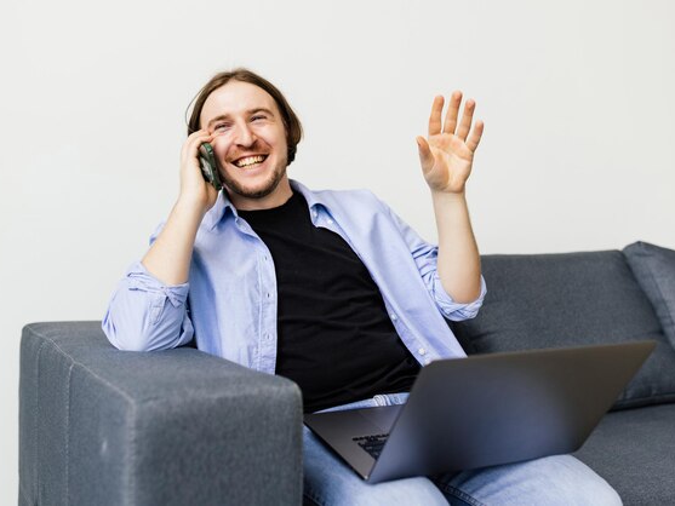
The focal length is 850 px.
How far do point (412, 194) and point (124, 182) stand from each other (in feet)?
2.72

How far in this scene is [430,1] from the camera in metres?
2.50

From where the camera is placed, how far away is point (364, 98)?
240 centimetres

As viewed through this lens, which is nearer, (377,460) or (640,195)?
(377,460)

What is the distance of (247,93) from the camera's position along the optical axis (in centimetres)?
179

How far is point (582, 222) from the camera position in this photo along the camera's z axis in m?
2.81

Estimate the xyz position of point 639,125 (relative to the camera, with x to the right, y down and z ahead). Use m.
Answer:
(1.03, -0.43, 2.89)

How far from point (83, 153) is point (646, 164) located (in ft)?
6.17

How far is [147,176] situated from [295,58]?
521 millimetres

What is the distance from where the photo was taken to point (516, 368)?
44.6 inches

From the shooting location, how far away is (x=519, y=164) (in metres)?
2.66

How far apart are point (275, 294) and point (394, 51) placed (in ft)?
3.57

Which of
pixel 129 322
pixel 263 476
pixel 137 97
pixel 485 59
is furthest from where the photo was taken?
pixel 485 59

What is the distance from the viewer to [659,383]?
221cm

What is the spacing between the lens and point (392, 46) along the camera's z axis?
96.0 inches

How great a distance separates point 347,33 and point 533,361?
1.47 m

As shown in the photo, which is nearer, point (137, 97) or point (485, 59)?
point (137, 97)

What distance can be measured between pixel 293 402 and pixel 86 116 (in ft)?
4.00

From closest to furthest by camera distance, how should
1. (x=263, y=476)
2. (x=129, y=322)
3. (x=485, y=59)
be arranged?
(x=263, y=476) → (x=129, y=322) → (x=485, y=59)

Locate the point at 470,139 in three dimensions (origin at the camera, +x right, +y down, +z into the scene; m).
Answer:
(0.26, -0.22, 1.68)

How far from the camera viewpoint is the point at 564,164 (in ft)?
9.01

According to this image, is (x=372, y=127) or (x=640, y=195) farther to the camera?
(x=640, y=195)

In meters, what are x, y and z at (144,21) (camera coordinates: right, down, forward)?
(-0.47, -0.57, 2.10)
